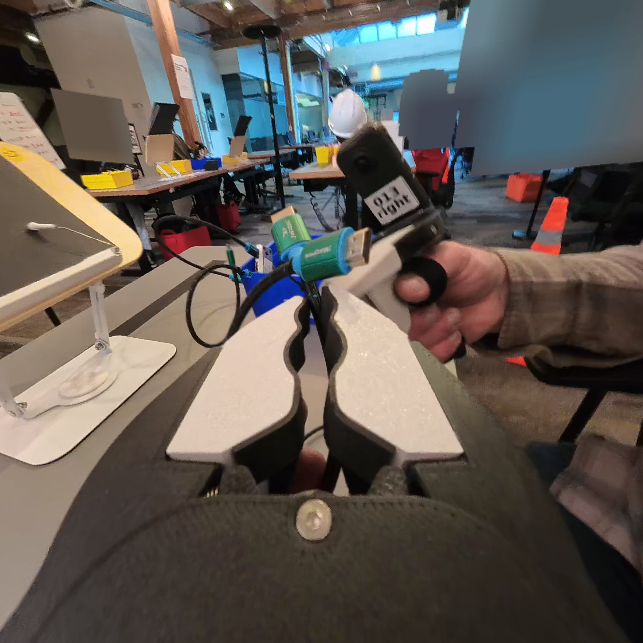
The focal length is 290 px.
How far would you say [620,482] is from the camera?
28.6 centimetres

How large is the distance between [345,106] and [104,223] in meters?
1.583

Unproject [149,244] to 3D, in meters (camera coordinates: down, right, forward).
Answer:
(-0.714, -1.588, 2.658)

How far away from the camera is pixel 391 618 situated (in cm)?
4.0

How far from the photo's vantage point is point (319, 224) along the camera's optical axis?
356.8 cm

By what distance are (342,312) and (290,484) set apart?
0.246 meters

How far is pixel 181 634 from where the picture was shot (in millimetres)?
39

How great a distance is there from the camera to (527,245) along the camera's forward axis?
103.46 inches

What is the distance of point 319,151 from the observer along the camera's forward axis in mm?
2135

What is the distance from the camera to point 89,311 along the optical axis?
2.085ft

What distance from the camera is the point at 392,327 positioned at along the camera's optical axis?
102mm

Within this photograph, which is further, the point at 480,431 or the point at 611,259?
the point at 611,259

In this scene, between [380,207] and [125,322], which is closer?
[380,207]

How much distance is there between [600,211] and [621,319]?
2509mm

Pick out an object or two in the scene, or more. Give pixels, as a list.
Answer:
- black braided cable [231, 318]

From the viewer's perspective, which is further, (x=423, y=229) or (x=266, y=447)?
(x=423, y=229)

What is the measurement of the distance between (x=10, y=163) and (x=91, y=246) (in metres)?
0.156

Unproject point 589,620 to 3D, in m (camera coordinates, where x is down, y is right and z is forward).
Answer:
(0.043, 0.038, 0.044)
